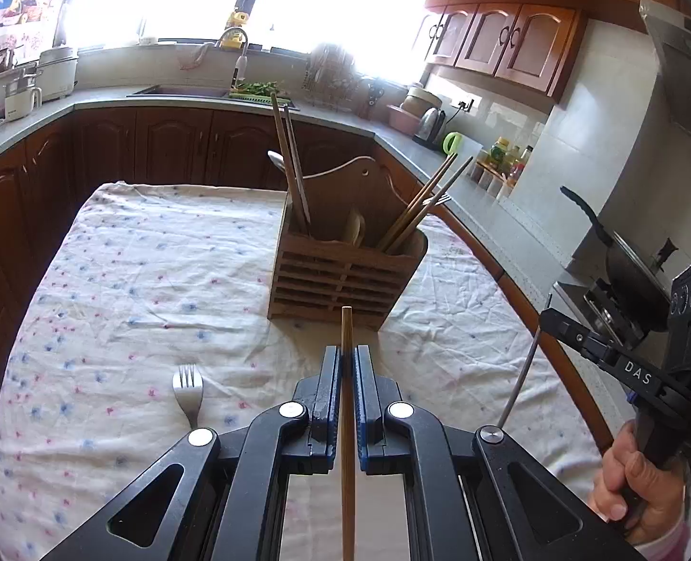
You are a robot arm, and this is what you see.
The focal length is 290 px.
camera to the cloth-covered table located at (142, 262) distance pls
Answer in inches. Looks like 12.5 in.
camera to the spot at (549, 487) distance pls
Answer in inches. Looks like 1.7 in.
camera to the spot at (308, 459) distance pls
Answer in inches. Looks like 2.5 in.
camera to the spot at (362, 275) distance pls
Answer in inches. Looks like 12.0 in.
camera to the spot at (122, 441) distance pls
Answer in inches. Looks like 6.5 in.
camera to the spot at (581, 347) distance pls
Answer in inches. Looks like 6.1 in.
